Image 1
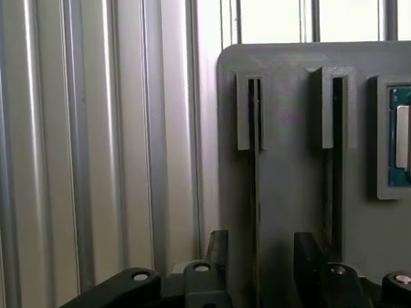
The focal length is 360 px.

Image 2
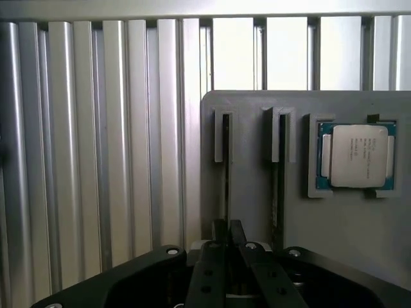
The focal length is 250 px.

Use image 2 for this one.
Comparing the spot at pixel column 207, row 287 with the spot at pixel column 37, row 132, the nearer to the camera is the spot at pixel column 207, row 287.
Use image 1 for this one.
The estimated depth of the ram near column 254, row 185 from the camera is 16.7 cm.
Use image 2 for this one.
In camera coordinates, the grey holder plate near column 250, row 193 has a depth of 18.3 cm.
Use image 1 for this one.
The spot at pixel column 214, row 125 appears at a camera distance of 18.3 cm.
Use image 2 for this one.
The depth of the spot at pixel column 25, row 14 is 18.5 cm.
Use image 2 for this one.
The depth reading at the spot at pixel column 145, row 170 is 19.1 cm.
